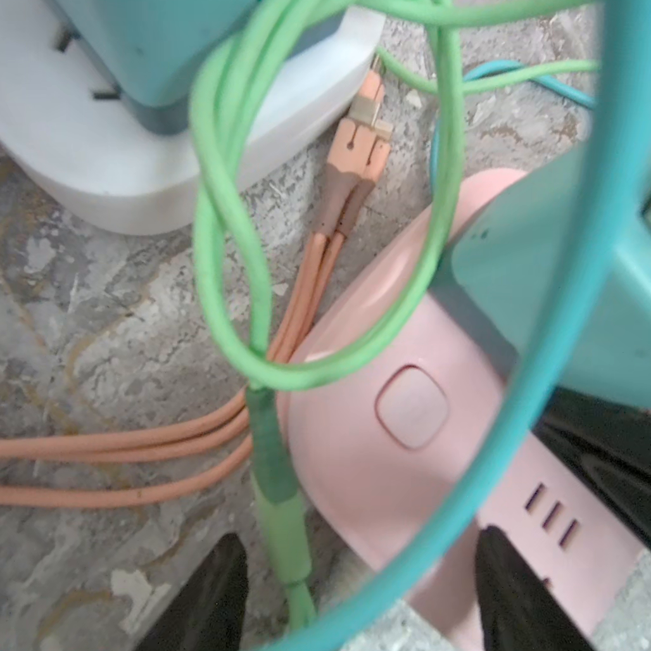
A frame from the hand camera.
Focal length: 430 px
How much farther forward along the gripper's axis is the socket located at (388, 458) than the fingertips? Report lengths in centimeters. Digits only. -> 0.9
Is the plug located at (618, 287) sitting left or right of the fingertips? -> right
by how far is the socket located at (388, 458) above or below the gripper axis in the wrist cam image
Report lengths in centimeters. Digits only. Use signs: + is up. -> 1.8
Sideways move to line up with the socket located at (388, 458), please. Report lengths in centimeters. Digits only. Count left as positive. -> -0.7
